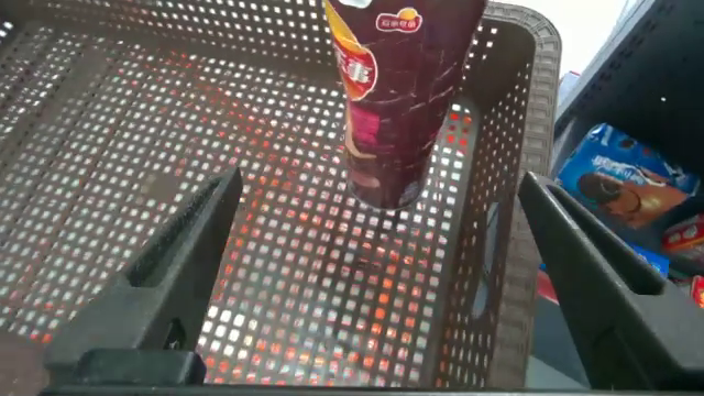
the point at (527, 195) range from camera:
12 cm
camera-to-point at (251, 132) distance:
33 cm
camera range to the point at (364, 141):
19 cm
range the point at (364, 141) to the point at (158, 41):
30 cm
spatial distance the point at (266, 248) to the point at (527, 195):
22 cm
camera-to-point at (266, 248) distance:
29 cm
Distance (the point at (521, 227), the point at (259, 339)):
19 cm
